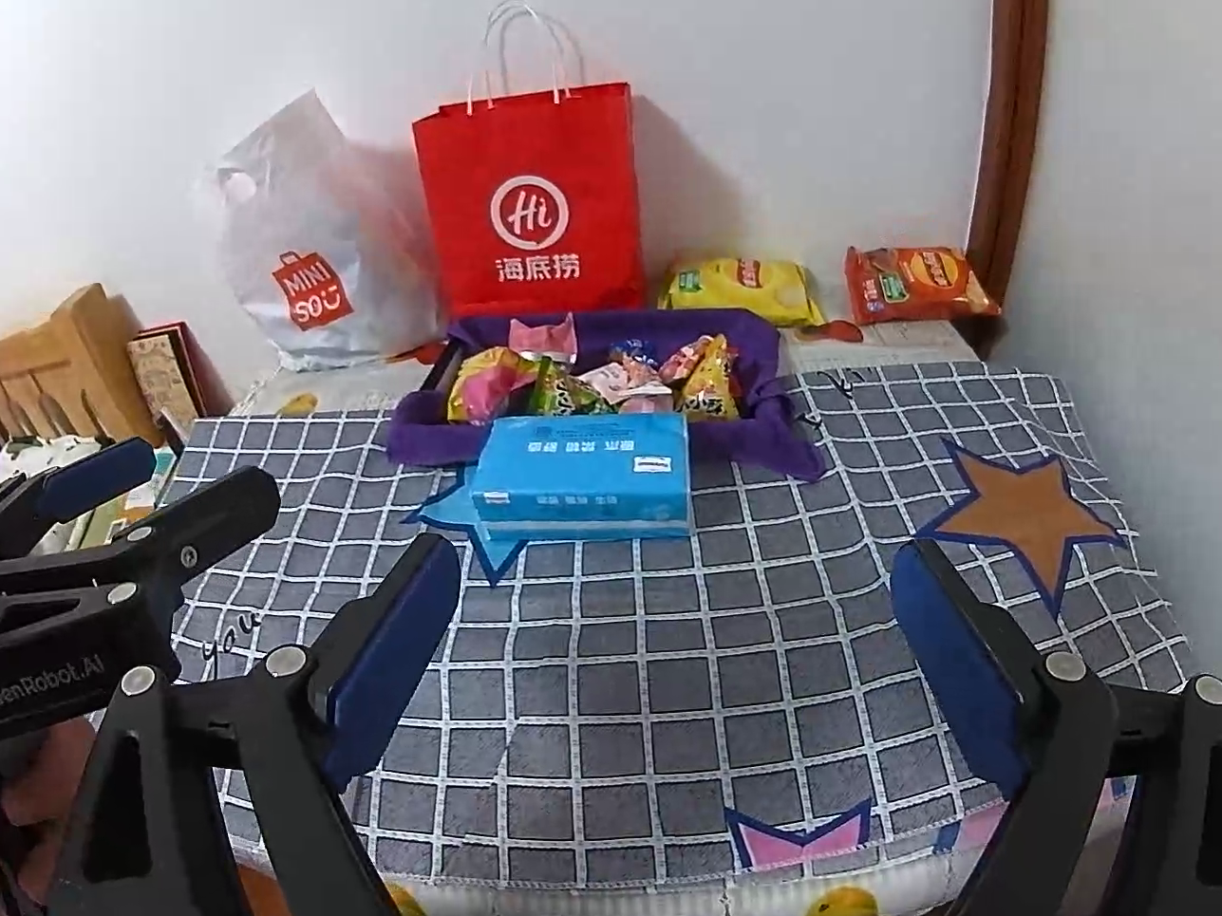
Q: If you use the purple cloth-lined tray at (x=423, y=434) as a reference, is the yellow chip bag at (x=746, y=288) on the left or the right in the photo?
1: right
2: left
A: 1
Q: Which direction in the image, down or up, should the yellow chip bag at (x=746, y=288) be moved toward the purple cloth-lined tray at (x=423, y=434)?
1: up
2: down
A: 2
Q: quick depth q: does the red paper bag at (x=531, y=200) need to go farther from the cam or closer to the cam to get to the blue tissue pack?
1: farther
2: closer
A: 2
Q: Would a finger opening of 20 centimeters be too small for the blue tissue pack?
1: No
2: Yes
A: 1
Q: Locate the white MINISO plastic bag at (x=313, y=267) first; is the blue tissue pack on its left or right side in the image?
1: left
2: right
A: 2
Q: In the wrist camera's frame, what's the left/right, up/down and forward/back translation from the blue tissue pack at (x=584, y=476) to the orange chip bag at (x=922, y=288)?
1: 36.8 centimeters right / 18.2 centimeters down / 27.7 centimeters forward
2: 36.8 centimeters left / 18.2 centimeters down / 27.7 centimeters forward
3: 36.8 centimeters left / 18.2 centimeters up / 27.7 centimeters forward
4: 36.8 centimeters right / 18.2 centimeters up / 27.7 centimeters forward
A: 4
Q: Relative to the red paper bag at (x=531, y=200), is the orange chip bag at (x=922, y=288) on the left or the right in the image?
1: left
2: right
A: 2
